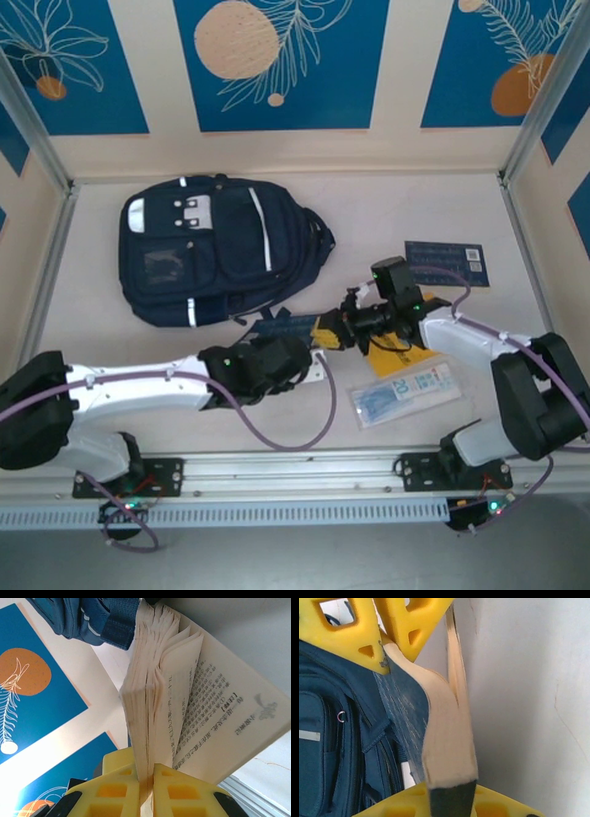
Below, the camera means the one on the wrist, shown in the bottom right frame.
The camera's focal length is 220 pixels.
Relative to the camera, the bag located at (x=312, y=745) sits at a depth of 10 inches.
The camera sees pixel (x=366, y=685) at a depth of 10 inches.
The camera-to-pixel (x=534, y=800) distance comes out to 6 inches.
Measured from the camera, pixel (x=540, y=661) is 6 inches away.
